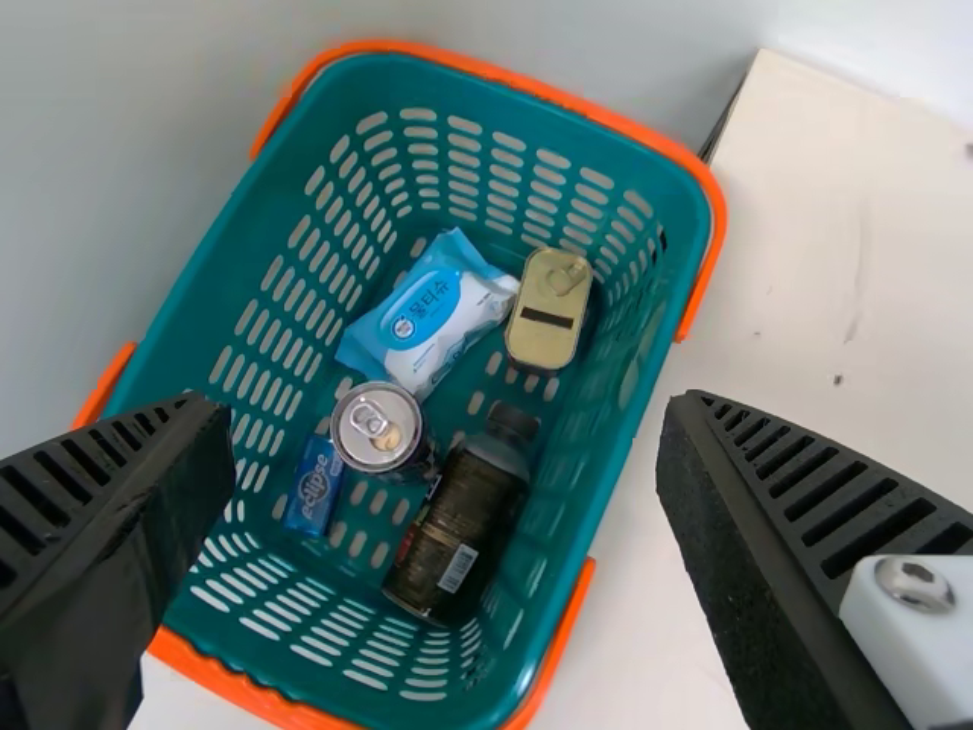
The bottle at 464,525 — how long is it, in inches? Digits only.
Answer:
6.4
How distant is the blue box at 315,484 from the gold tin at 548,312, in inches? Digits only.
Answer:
9.0
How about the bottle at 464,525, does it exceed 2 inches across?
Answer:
yes
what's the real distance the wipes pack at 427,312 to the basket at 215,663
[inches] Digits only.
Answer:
10.8
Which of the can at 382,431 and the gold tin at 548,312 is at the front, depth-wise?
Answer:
can
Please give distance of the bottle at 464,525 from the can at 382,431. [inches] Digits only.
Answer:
4.3
